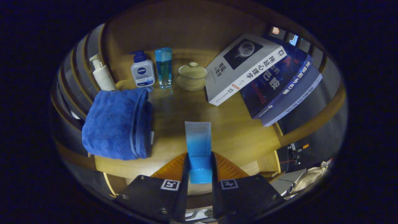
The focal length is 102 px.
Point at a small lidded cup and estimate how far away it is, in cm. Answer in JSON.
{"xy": [192, 76], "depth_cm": 24.2}
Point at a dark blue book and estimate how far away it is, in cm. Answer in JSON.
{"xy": [281, 90], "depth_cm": 16.3}
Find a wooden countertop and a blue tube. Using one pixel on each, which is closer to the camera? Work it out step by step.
Wooden countertop: pixel (236, 131), depth ≈ 24.4 cm
Blue tube: pixel (198, 146), depth ≈ 14.5 cm
Comparison: 14.5 < 24.4
Closer: blue tube
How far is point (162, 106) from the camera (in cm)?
25.2
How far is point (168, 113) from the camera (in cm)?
24.2
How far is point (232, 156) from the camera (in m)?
0.207
